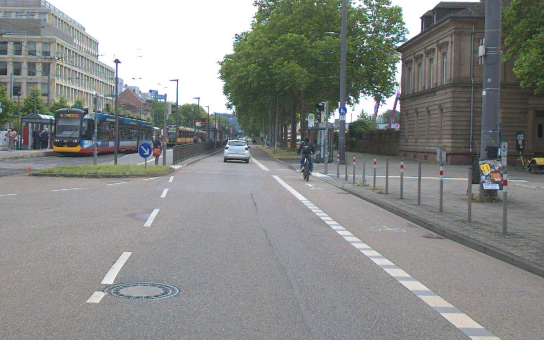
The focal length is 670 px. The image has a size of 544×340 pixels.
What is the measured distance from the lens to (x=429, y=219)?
1429 cm

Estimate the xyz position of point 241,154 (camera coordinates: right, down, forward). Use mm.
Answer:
(-2081, -971, 44785)

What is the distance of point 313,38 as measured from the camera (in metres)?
68.4

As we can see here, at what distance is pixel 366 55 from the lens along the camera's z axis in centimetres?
6320

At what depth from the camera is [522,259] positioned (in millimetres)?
9647

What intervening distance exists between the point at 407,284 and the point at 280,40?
179 ft

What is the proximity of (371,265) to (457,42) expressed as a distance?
40.5 meters

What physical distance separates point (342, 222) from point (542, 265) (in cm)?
543

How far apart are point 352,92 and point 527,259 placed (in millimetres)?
58502

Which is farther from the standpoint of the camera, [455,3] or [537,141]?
[455,3]

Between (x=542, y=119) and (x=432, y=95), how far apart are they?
790 centimetres

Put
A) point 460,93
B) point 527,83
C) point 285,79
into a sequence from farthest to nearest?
1. point 285,79
2. point 460,93
3. point 527,83

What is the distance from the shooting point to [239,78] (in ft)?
205

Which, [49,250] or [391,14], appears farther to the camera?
[391,14]

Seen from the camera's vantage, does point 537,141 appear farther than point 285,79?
No

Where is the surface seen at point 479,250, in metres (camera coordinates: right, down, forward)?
(3.36, 1.23, 11.05)

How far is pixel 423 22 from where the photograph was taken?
5640 cm

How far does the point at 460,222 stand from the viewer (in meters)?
13.8

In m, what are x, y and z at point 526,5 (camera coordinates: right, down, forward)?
(15.44, -9.51, 40.78)

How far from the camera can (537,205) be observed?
690 inches

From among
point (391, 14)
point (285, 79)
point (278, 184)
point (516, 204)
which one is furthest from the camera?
point (391, 14)

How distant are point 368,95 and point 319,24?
12165 millimetres

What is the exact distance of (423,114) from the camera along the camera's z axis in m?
54.2
